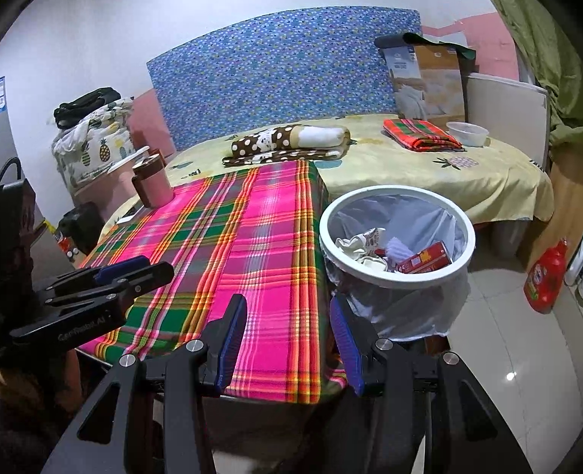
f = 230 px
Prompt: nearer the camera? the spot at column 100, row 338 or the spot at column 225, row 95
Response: The spot at column 100, row 338.

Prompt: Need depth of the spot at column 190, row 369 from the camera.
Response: Roughly 2.4 inches.

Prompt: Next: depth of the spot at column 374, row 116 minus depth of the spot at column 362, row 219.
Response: Roughly 33.5 inches.

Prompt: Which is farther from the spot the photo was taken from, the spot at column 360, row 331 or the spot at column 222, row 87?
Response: The spot at column 222, row 87.

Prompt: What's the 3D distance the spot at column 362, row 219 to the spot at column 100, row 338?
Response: Roughly 19.3 inches.

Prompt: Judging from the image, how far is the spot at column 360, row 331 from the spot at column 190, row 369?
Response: Roughly 2.6 inches.

